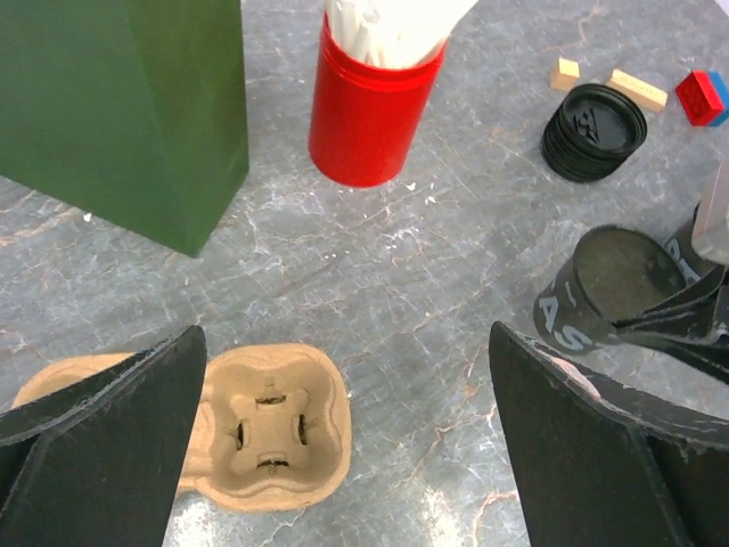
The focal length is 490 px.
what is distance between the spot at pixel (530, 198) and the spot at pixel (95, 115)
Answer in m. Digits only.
0.422

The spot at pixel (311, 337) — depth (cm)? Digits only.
43.3

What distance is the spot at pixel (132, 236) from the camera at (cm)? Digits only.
44.4

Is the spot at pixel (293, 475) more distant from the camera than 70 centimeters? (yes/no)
no

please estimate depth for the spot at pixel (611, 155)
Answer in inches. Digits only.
20.0

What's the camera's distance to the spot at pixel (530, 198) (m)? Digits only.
0.540

